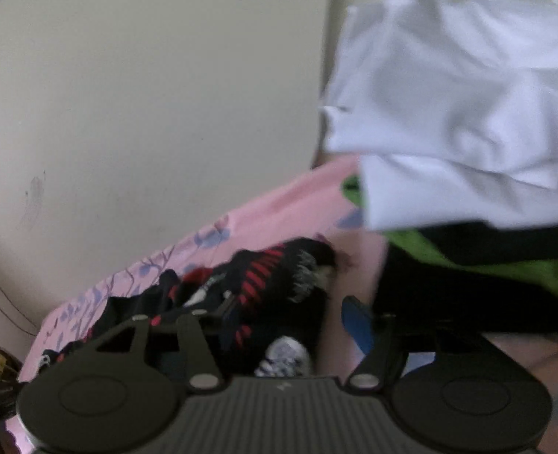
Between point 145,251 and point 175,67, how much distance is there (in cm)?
28.4

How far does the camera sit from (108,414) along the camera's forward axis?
3.9 centimetres

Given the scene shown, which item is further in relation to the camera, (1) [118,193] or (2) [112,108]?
(1) [118,193]

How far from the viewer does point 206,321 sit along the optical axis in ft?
0.329

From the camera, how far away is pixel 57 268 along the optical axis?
40.8cm

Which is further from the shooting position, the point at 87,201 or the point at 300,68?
the point at 87,201

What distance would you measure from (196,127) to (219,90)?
5.1 centimetres

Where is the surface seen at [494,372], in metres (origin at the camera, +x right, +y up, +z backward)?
(0.057, -0.037, -0.047)

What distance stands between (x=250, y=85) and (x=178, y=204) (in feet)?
0.603

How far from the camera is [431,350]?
73 millimetres

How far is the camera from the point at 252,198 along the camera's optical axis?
357 mm

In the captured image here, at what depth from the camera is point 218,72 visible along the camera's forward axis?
251mm

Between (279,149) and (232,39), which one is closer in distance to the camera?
(232,39)

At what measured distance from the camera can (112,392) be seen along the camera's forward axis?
0.150ft

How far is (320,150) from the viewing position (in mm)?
319

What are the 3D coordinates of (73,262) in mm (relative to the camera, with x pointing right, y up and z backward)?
(-384, -60, -404)

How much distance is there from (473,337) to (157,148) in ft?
1.115

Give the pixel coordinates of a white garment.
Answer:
(453,112)
